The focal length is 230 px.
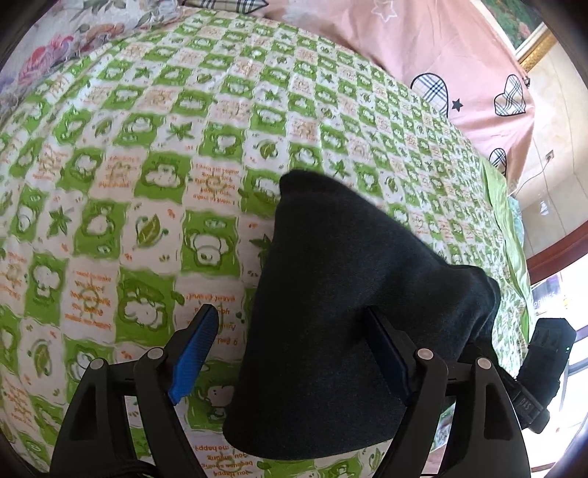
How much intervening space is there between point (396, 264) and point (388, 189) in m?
0.159

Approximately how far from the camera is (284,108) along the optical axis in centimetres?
22.4

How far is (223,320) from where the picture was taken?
0.125m

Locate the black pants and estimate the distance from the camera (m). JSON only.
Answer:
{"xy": [341, 258], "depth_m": 0.113}

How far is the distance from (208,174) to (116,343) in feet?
0.440

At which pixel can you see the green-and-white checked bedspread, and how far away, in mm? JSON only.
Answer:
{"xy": [147, 184], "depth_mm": 136}

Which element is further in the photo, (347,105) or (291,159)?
(347,105)

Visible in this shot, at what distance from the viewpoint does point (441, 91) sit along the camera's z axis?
40.0 cm

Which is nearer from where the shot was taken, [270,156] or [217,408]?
[217,408]

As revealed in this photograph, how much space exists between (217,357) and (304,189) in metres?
0.112

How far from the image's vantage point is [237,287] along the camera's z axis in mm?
137

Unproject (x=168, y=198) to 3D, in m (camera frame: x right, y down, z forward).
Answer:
(-0.084, -0.034, 0.140)

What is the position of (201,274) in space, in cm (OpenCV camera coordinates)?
(-5.3, 1.7, 13.1)

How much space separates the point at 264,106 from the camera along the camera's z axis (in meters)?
0.212

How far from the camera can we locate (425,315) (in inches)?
4.64

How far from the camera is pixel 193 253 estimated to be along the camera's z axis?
0.133m

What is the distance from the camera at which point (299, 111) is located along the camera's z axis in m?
0.233

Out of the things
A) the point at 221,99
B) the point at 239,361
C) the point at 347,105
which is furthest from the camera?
the point at 347,105

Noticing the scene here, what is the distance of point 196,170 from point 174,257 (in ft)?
0.237
